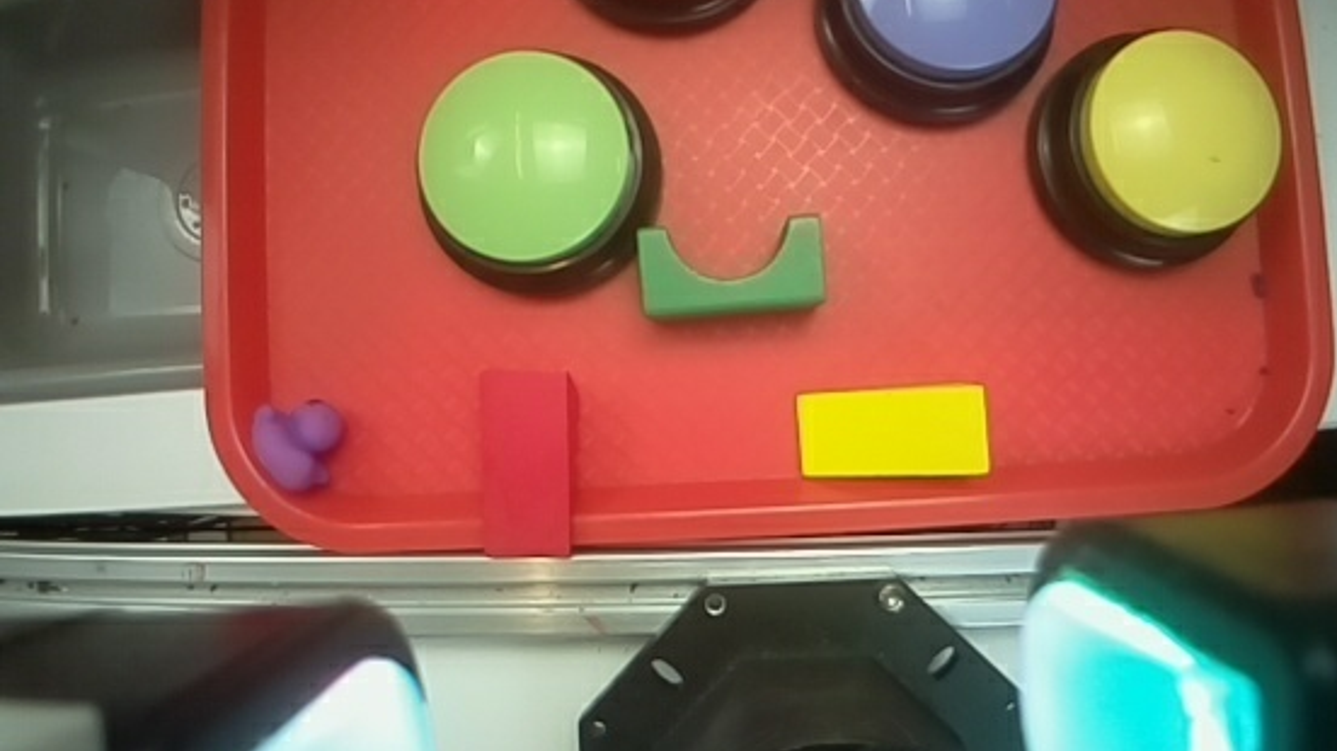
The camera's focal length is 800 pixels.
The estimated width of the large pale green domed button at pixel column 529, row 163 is 74 millimeters.
